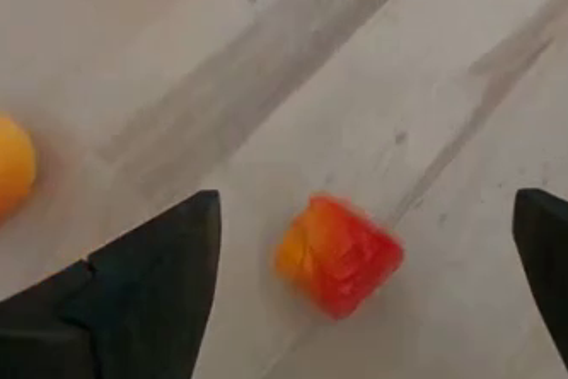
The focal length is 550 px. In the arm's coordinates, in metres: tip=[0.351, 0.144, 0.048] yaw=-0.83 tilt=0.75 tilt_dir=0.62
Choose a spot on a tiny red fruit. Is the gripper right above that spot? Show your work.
Tiny red fruit: at (338, 255)
Going straight down, the gripper lands at: (348, 231)
Error right in the picture ≈ -0.002 m
Error up in the picture ≈ -0.005 m
Picture right, in the arm's axes = (cos(yaw), sin(yaw)) = (cos(-0.83), sin(-0.83)) = (0.675, -0.738)
Picture up, in the arm's axes = (-sin(yaw), cos(yaw)) = (0.738, 0.675)
Move = error right * picture right + error up * picture up = -0.002 * (0.675, -0.738) + (-0.005) * (0.738, 0.675) = (-0.005, -0.002) m
Target = tip + move = (0.351, 0.144) + (-0.005, -0.002) = (0.346, 0.142) m
Distance to move = sqrt((-0.005)^2 + (-0.002)^2) = 0.005 m
Lined up (within 0.02 m)? 0.005 < 0.02, so yes
